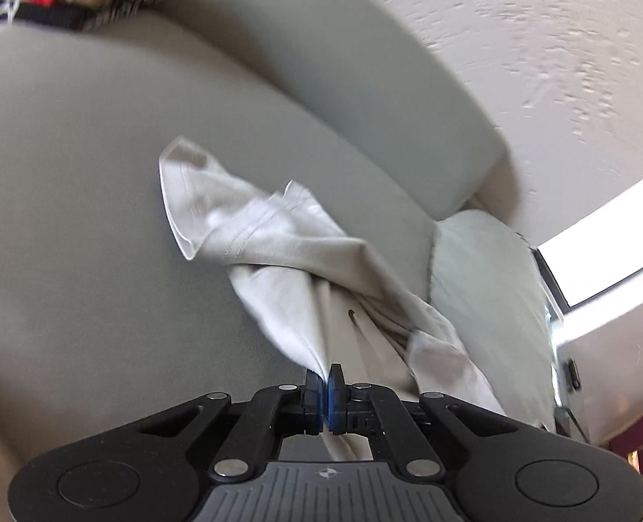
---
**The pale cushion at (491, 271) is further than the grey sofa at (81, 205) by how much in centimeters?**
36

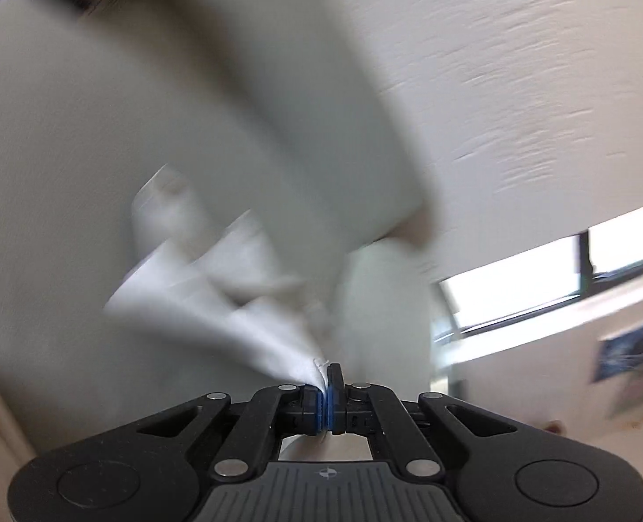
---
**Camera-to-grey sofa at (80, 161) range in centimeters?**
24

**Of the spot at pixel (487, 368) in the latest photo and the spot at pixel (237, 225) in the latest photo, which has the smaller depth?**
spot at pixel (237, 225) in the latest photo

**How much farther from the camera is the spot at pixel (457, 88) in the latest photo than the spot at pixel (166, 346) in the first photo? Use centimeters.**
50

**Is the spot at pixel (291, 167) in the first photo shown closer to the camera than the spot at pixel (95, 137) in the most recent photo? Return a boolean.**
False

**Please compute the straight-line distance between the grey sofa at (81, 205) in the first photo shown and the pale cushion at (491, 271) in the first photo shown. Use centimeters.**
58

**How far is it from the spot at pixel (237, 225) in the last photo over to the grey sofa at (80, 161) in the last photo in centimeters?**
23

